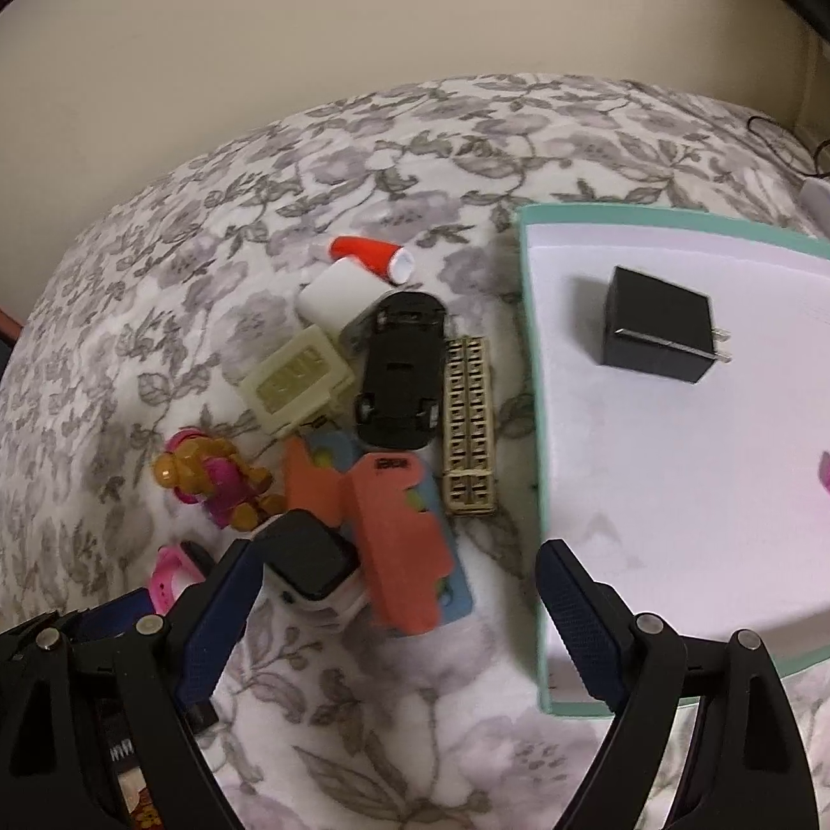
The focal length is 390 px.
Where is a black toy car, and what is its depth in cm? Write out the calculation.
Position in the image: (403, 382)
Edges: (365, 366), (442, 374)
Size in pixels = √((442 - 365)² + (374 - 366)²) = 77 px
Actual size ≈ 3.4 cm
Distance = focal length × actual size / size in pixels = 390 × 3.4 / 77 = 17.2 cm
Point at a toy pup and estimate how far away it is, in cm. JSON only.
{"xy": [204, 468], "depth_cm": 17.3}
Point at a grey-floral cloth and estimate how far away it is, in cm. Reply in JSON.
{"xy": [360, 727], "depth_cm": 14.1}
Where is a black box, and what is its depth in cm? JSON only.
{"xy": [658, 327], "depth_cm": 13.2}
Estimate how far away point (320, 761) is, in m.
0.14
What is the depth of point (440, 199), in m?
0.23
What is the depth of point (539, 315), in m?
0.18
